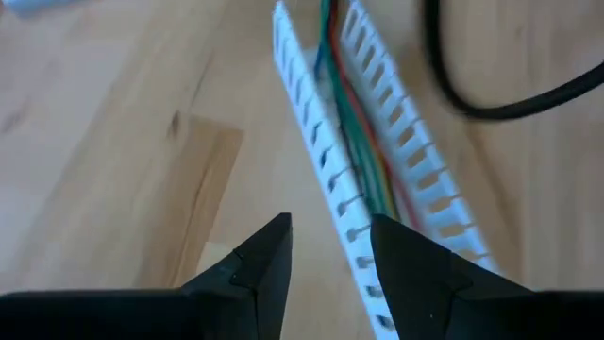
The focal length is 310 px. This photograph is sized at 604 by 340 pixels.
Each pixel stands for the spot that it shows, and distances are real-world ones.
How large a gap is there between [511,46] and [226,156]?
0.24 meters

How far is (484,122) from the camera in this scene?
22.2 centimetres

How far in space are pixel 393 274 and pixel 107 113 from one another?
202 millimetres

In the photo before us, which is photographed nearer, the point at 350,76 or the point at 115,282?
the point at 115,282

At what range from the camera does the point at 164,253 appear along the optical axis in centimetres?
17.3

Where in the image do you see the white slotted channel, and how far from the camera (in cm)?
(377, 170), 20.1 cm

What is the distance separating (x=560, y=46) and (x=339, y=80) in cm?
19.7

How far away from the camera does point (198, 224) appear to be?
18.0 centimetres

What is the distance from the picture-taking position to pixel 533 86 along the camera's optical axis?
0.24m

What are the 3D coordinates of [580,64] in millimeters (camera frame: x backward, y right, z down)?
(-249, 227, -89)

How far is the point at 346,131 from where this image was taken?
0.21m

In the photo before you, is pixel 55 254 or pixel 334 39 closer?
pixel 55 254

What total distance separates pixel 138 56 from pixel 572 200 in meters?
0.32

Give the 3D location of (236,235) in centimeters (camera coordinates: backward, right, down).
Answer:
(-18.0, -4.0, 3.7)

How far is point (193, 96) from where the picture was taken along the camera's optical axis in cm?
20.8

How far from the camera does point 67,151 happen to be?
0.19m

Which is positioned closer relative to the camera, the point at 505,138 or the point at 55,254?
the point at 55,254

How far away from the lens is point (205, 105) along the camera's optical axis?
8.14 inches
